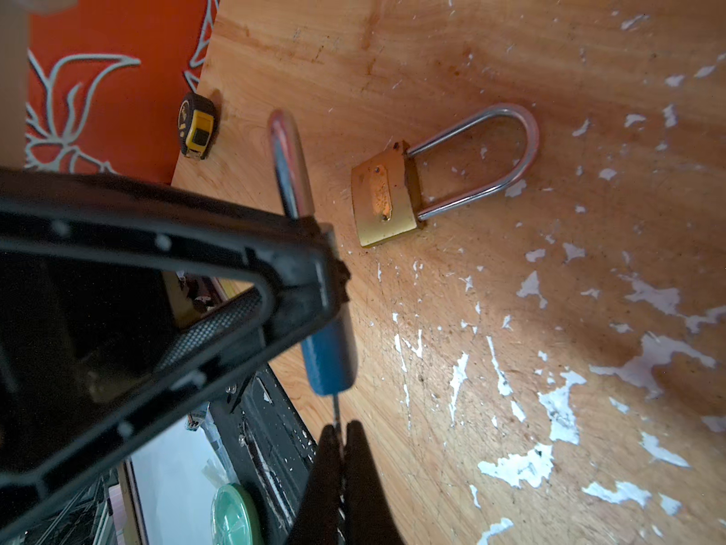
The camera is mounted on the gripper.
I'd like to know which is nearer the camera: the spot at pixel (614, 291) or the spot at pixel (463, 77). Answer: The spot at pixel (614, 291)
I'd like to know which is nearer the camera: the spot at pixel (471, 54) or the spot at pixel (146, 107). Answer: The spot at pixel (471, 54)
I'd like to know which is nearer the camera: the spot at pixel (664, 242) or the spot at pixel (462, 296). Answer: The spot at pixel (664, 242)
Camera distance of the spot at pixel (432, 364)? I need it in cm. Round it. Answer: Roughly 19 cm
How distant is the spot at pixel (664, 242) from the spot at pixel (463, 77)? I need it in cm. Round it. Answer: Roughly 13 cm
